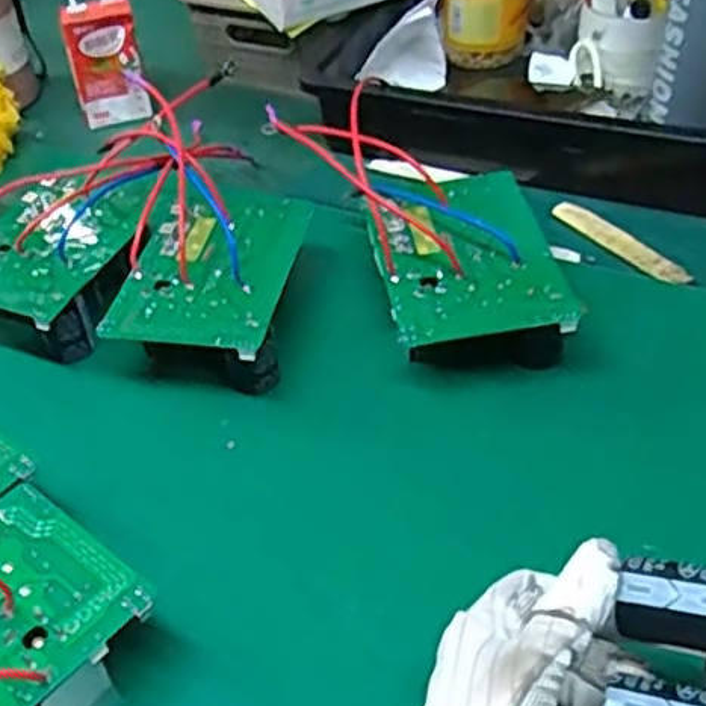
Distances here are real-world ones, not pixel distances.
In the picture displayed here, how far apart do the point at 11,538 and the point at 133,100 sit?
22.32 inches

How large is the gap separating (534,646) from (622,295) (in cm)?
36.1

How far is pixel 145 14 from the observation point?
1273 mm

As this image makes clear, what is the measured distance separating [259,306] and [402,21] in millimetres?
408

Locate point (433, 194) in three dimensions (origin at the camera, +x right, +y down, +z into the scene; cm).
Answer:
(5.7, -11.4, 66.6)

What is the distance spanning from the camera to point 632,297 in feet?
2.158

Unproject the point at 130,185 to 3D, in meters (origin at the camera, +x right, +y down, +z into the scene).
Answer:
(-0.166, -0.126, 0.679)

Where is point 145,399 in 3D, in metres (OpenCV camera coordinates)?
(-0.140, 0.032, 0.614)

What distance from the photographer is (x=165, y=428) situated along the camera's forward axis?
1.927 ft

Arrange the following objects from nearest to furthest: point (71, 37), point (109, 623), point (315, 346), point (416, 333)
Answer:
1. point (109, 623)
2. point (416, 333)
3. point (315, 346)
4. point (71, 37)

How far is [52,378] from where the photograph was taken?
0.635 m

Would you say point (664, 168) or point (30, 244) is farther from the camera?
point (664, 168)

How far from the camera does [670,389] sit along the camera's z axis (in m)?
0.624

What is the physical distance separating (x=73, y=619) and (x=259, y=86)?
604mm

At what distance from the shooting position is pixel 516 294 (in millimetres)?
586

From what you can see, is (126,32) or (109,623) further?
(126,32)

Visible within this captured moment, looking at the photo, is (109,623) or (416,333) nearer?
(109,623)

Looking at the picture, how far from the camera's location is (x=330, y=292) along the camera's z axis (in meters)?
0.656

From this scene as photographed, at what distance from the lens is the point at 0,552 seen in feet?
1.489

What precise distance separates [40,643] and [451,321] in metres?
0.301

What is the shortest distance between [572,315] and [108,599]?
321 millimetres

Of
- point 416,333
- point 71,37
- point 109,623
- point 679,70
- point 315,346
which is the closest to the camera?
point 109,623

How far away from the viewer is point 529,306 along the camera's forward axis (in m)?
0.579
